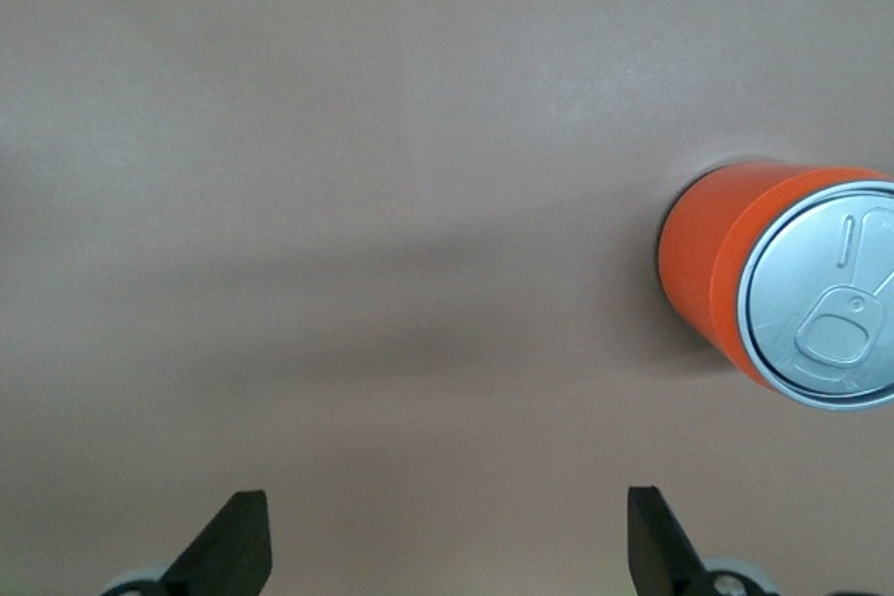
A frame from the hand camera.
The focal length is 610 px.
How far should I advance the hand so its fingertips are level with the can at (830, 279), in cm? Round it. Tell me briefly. Something like 26 cm.
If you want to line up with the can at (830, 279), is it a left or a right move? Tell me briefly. Right, I think.
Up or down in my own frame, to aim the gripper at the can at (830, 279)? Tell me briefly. The gripper should go up.
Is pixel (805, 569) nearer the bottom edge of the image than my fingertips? Yes.
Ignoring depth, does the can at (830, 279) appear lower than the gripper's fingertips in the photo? No.
